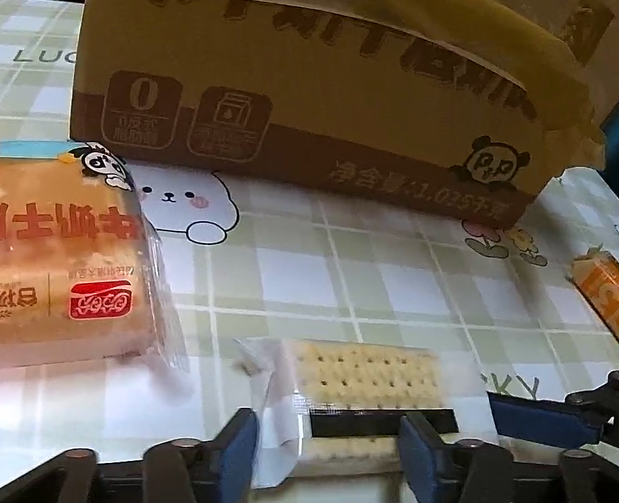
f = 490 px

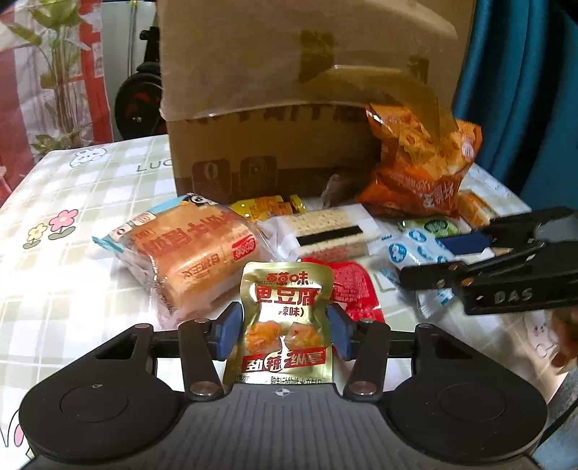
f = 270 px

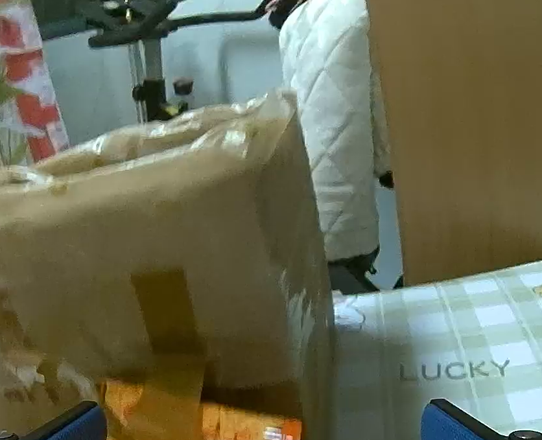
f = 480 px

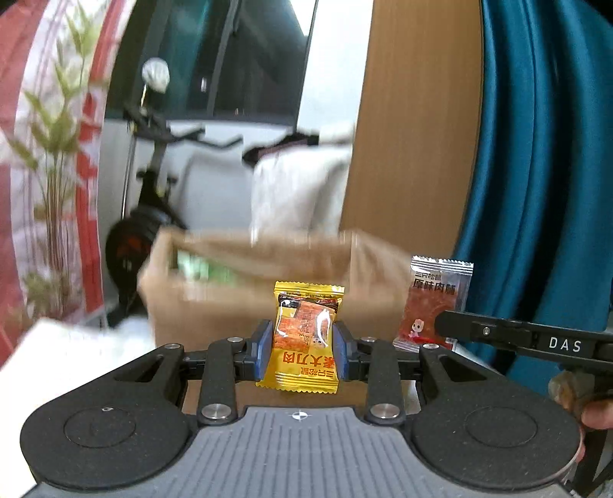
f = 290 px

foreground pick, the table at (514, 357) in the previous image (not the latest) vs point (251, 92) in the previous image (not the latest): table at (514, 357) in the previous image (not the latest)
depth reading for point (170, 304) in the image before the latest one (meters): 0.23
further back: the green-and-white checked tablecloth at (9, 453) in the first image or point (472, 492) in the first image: green-and-white checked tablecloth at (9, 453) in the first image
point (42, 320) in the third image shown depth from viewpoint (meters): 0.25
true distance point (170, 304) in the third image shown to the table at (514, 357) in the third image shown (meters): 0.29
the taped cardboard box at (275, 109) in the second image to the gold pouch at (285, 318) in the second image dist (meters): 0.17
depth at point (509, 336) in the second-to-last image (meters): 0.38
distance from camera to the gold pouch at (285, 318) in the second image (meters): 0.14
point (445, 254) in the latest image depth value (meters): 0.68
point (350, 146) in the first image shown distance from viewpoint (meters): 0.26
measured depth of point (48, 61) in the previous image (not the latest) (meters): 1.48
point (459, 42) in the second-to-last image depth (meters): 0.51
